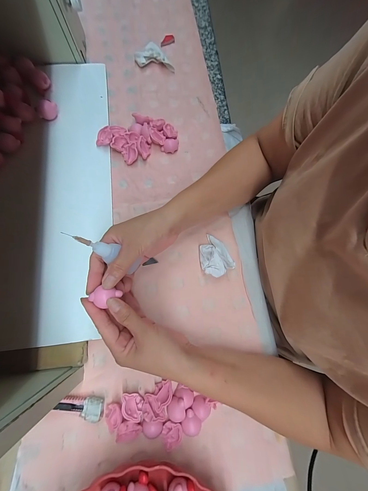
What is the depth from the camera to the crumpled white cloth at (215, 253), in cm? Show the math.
Edges: (206, 234), (227, 270)
Real size parallel to the image plane ≈ 6.7 cm
Apparent size = √((227 - 206)² + (270 - 234)²) = 42 px
Focal length ≈ 200 px
Distance from the camera = focal length · real size / apparent size = 200 · 6.7 / 42 = 31.9 cm
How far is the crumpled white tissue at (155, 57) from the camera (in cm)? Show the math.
Edges: (135, 61), (169, 61)
Real size parallel to the image plane ≈ 7.3 cm
Apparent size = 169 - 135 = 34 px
Distance from the camera = focal length · real size / apparent size = 200 · 7.3 / 34 = 42.9 cm
